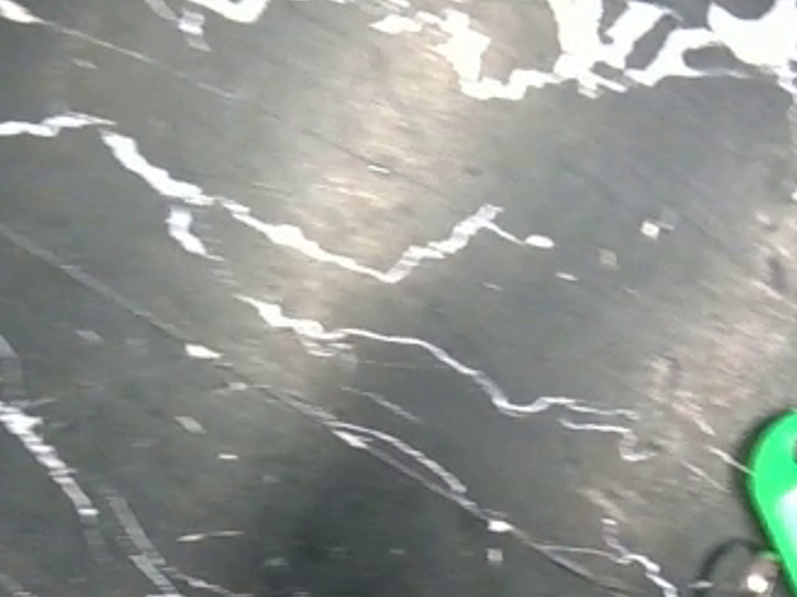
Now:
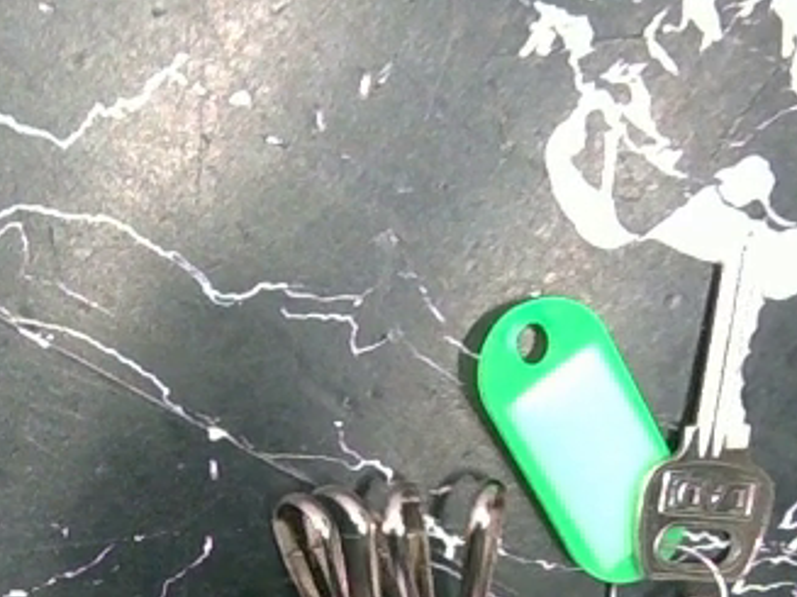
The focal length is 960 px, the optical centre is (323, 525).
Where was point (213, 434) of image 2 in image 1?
[497, 527]
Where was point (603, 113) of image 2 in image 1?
out of view
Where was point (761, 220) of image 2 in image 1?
out of view
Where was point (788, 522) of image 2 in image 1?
out of view
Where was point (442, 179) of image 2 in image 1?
[716, 309]
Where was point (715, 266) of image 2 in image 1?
out of view
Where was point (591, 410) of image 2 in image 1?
out of view
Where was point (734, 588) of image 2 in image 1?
out of view
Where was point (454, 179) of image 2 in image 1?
[728, 309]
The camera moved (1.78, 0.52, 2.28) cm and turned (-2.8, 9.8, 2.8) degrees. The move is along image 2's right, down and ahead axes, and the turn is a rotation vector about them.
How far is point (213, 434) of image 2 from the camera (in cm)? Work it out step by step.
Same point in image 1: (497, 527)
Lens distortion: small
Without the rotation = (497, 527) rotated by (2.8, -9.8, -2.8) degrees = (330, 476)
Disparity in x = 330 - 213 = 117 px
Pixels from centre = 330 - 323 = 7 px
Depth = (focal length * move right - pixels from centre * move ahead) / disparity = (960 * 1.78 - 7 * 2.28) / 117 = (1708.8 - 15.96) / 117 = 1692.84 / 117 = 14.5 cm
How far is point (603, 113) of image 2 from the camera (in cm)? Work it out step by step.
Same point in image 1: out of view, so can't triangulate
Depth by eye ~ 13.9 cm
